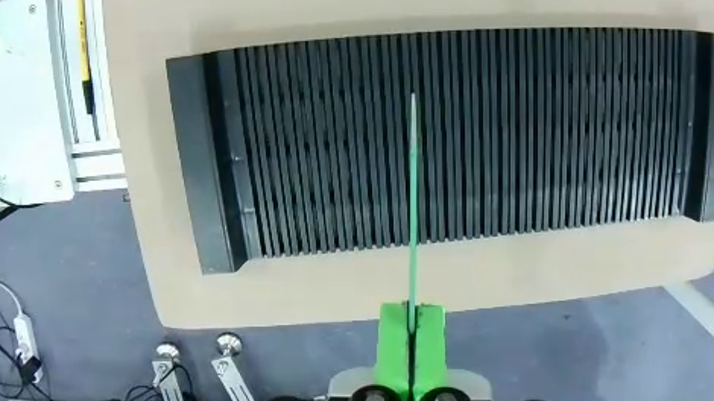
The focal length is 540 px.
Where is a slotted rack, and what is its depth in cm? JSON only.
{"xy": [523, 137], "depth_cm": 44.5}
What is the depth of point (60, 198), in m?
0.558
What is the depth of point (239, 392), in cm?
146.9
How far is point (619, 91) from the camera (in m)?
0.443
